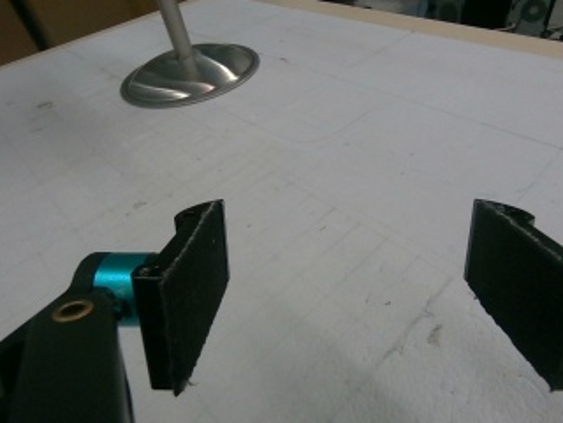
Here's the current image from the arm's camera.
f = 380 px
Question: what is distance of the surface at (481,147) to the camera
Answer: Roughly 9.7 in

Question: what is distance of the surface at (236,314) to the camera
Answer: Roughly 7.4 in

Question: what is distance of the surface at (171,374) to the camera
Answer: Roughly 2.7 in

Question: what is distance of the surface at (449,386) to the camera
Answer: Roughly 5.7 in

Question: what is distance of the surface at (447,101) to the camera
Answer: Roughly 11.7 in

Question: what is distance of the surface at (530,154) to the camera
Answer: Roughly 9.2 in

